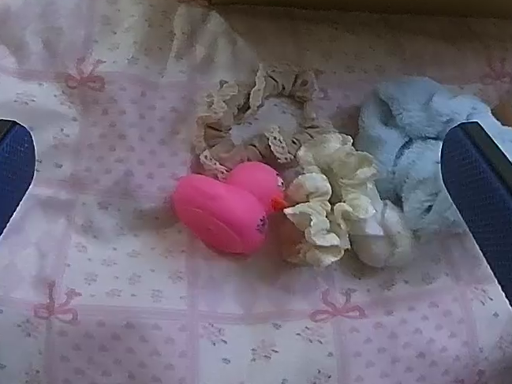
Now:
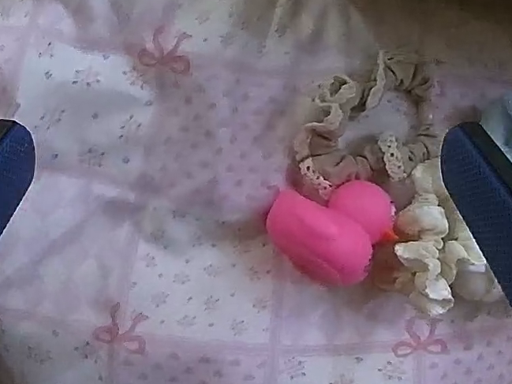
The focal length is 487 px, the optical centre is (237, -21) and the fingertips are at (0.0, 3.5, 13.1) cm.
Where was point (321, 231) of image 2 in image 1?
[215, 194]
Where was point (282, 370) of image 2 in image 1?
[202, 335]
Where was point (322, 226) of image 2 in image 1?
[216, 191]
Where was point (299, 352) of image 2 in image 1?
[217, 319]
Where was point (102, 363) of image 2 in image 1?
[41, 338]
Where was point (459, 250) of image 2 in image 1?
[348, 210]
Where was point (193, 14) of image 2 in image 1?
[106, 46]
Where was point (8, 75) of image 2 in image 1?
out of view
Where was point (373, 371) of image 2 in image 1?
[292, 336]
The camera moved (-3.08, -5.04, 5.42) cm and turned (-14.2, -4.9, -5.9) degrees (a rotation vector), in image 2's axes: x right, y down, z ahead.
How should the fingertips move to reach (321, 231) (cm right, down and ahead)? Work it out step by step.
In image 1: (215, 194)
Lens distortion: large, but it mostly cancels out here
Corrected for the turn = (215, 194) rotated by (14.2, 4.9, 5.9) degrees = (242, 60)
Parallax in y = 60 - 231 = -171 px
Pixels from centre = 60 - (-21) = 81 px
Depth = (focal length * move down - pixels from centre * move ahead) / parallax = (487 * (-5.04) - 81 * 5.42) / (-171) = (-2454.48 - 439.02) / (-171) = -2893.5 / (-171) = 16.9 cm
Right of the camera: about 3.3 cm
Down from the camera: about 9.8 cm
Offset = (right, down, depth) - fingertips = (3.3, 9.8, 16.9) - (0.0, 3.5, 13.1) = (3.3, 6.3, 3.8) cm
Between the fingers? no
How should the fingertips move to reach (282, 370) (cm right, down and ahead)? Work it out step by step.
In image 1: (202, 335)
Lens distortion: too large to triangulate
Depth by eye: about 14.9 cm
Right of the camera: about 1.8 cm
Down from the camera: about 15.8 cm
Offset = (right, down, depth) - fingertips = (1.8, 15.8, 14.9) - (0.0, 3.5, 13.1) = (1.8, 12.3, 1.8) cm
Between the fingers? no
